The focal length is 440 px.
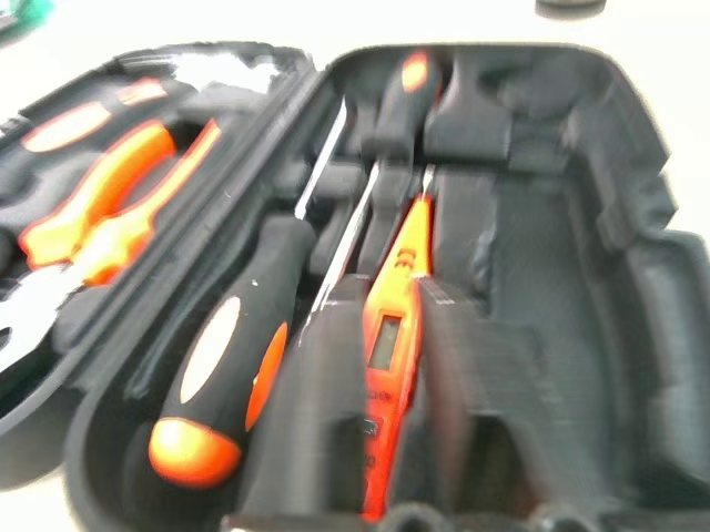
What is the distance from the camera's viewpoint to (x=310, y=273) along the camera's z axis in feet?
0.471

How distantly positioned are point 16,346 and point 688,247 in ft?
0.613

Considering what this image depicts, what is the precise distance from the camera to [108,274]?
14.1 cm

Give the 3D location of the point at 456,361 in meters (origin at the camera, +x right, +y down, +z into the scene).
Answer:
(0.017, 0.015, 0.070)

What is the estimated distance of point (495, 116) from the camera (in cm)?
18.4

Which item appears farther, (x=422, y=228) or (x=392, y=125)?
(x=392, y=125)

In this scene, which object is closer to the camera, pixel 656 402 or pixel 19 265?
pixel 656 402

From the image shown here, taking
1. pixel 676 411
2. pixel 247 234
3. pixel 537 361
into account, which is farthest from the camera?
pixel 247 234

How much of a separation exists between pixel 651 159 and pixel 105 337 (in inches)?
7.15

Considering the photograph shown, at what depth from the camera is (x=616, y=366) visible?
0.116 metres

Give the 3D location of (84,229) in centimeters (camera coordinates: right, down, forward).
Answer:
(-9.4, -1.4, 15.3)

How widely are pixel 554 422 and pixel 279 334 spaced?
81mm

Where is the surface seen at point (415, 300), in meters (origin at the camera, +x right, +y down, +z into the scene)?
(0.016, 0.008, 0.110)

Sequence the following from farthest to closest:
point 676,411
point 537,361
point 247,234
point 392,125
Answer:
point 392,125
point 247,234
point 537,361
point 676,411

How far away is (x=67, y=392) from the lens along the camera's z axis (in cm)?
11.0

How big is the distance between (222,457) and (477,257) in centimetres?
9.0

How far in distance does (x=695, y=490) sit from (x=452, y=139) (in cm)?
13.9

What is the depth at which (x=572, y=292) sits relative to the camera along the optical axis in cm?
13.7

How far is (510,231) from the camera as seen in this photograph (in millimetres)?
159

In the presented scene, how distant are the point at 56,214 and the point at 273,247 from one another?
0.291ft

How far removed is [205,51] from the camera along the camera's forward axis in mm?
266

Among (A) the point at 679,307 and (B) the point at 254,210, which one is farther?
(B) the point at 254,210

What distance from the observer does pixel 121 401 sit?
10.6cm
